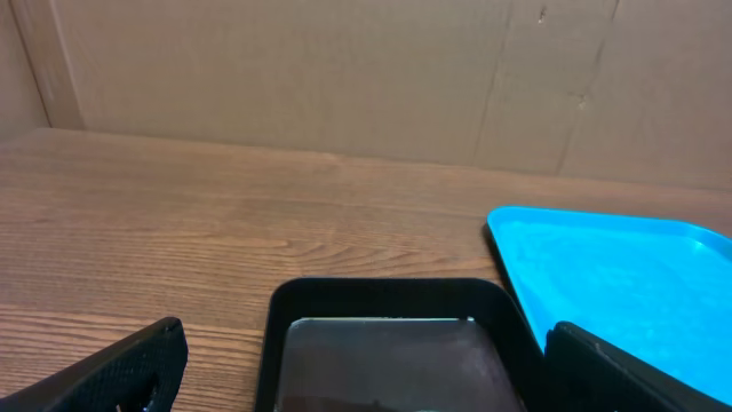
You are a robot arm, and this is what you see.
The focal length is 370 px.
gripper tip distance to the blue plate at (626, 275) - 16.2 inches
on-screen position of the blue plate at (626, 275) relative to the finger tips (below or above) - above
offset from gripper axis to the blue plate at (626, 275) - right by 11.0 inches and down by 6.6 inches
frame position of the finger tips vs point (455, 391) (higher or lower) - higher
